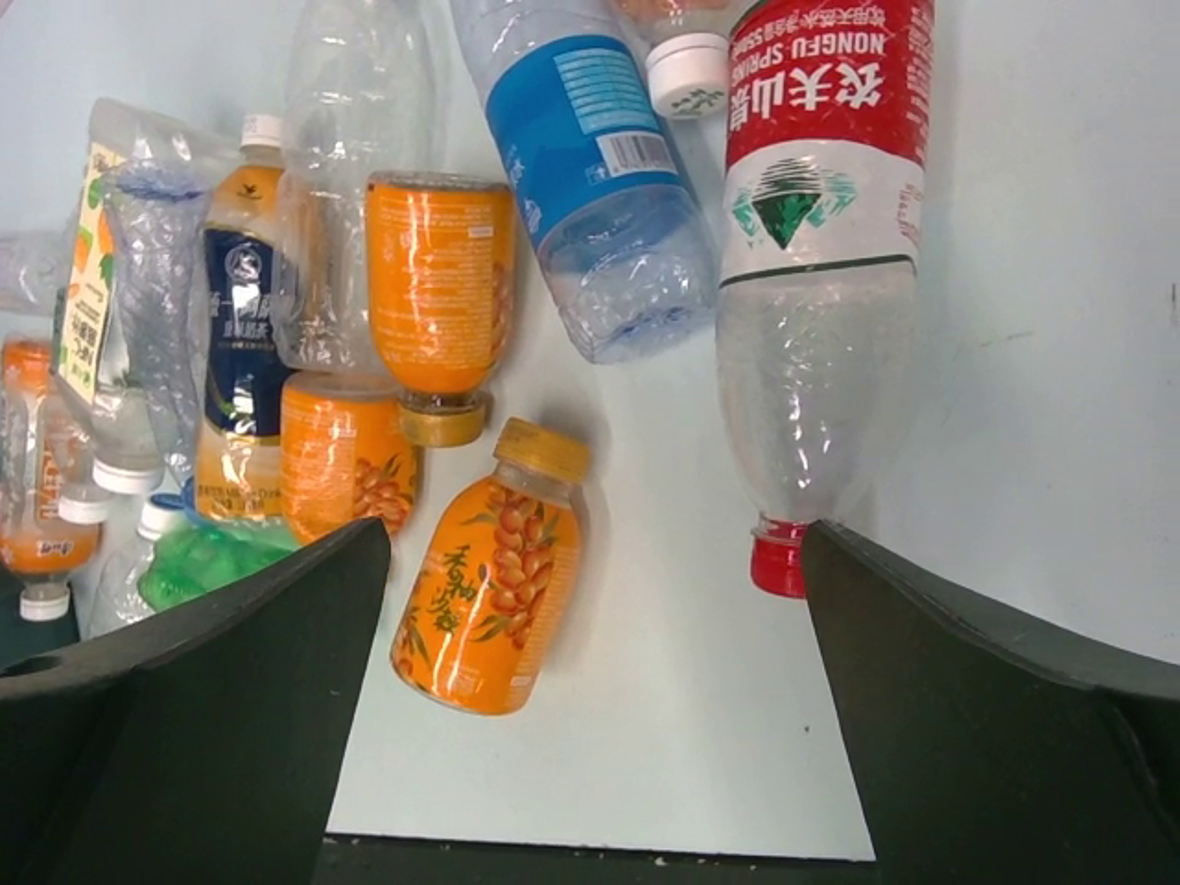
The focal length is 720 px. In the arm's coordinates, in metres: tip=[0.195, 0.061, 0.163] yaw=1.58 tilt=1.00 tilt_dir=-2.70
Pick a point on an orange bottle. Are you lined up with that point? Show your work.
Orange bottle: at (493, 585)
Going straight down, the gripper lands at: (771, 491)
Offset right in the picture: about -0.105 m
Offset up in the picture: about -0.040 m
Picture right, in the arm's axes = (cos(yaw), sin(yaw)) = (cos(1.58), sin(1.58)) = (-0.009, 1.000)
Picture up, in the arm's axes = (-sin(yaw), cos(yaw)) = (-1.000, -0.009)
Move = offset right * picture right + offset up * picture up = -0.105 * (-0.009, 1.000) + (-0.040) * (-1.000, -0.009) = (0.041, -0.105) m
Target = tip + move = (0.195, 0.061) + (0.041, -0.105) = (0.236, -0.044) m
Length of the move = sqrt(0.041^2 + (-0.105)^2) = 0.113 m
Lined up (within 0.02 m)? 0.113 >= 0.02, so no
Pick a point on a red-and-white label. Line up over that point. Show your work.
Red-and-white label: at (830, 78)
Going straight down, the gripper lands at: (771, 491)
Offset right in the picture: about 0.026 m
Offset up in the picture: about 0.120 m
Picture right, in the arm's axes = (cos(yaw), sin(yaw)) = (cos(1.58), sin(1.58)) = (-0.009, 1.000)
Picture up, in the arm's axes = (-sin(yaw), cos(yaw)) = (-1.000, -0.009)
Move = offset right * picture right + offset up * picture up = 0.026 * (-0.009, 1.000) + 0.120 * (-1.000, -0.009) = (-0.120, 0.025) m
Target = tip + move = (0.195, 0.061) + (-0.120, 0.025) = (0.075, 0.086) m
Length of the move = sqrt((-0.120)^2 + 0.025^2) = 0.123 m
Lined up before the move (within 0.02 m)? 0.123 >= 0.02, so no
